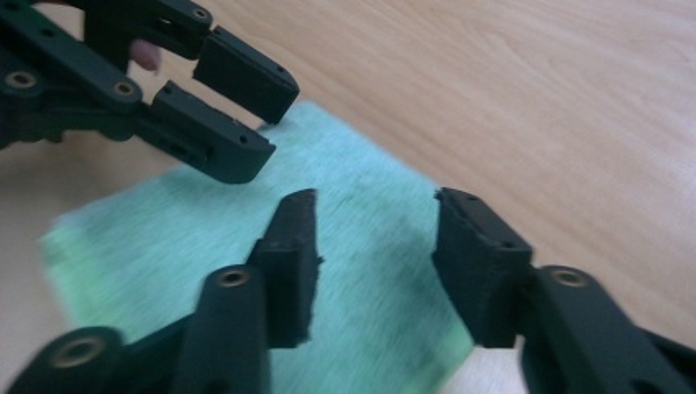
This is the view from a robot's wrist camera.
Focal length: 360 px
(1) How far apart, point to point, are the surface at x=567, y=209 and the surface at x=631, y=38 (centimeters)? Digits only.
Solution: 14.9
(2) Of the surface at x=419, y=112 and the surface at x=337, y=178, which sits deeper in the scene?
Solution: surface at x=419, y=112
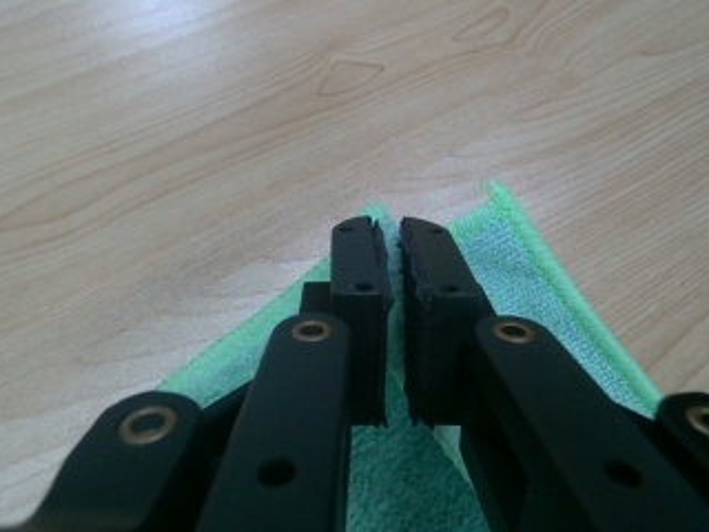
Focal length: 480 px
(3) How far apart, point to point, are the surface at x=355, y=145 and the surface at x=408, y=147 (centimeters)? Digits only.
Solution: 2.1
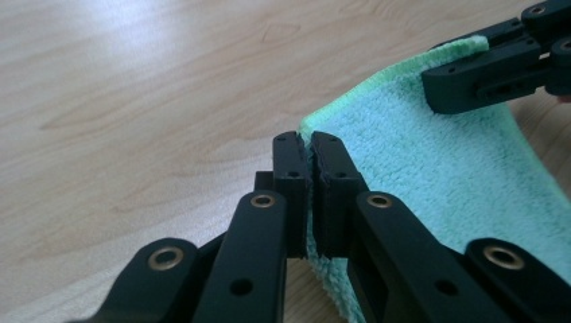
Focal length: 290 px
(4) How far apart, point to point, are the surface at x=303, y=18 and the surface at x=186, y=172 (centimeters)? Digits only.
Solution: 13.7
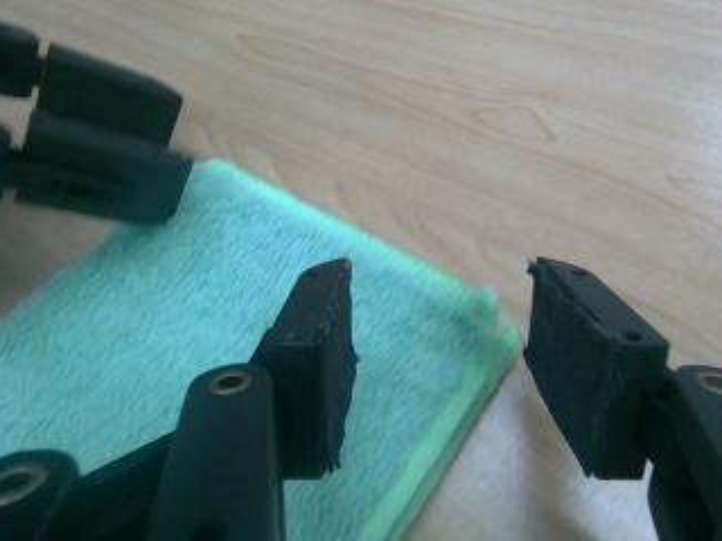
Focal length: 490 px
(5) How far apart, point to point, are the surface at x=260, y=397 and the surface at x=258, y=41 (centimeters)? Digits only.
Solution: 20.6
